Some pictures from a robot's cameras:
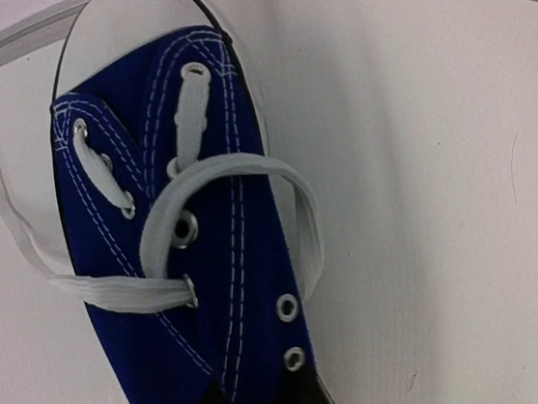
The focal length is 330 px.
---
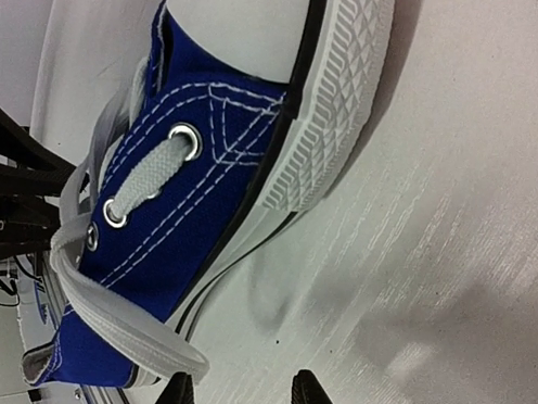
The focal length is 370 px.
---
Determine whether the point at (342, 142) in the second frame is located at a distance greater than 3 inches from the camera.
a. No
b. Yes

b.

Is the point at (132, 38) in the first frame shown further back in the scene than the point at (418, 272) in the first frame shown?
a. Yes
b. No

b.

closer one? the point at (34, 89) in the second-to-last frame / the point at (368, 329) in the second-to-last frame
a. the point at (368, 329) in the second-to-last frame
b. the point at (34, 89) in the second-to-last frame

a.

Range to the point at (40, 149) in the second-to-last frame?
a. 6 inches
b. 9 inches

a.

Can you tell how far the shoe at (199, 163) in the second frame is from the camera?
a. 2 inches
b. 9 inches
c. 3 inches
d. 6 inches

c.

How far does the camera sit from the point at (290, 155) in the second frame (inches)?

3 inches

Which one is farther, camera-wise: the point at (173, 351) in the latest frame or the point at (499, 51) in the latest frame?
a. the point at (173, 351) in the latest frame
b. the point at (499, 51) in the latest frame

a.

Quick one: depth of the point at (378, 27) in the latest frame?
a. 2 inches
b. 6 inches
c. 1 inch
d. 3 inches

d.

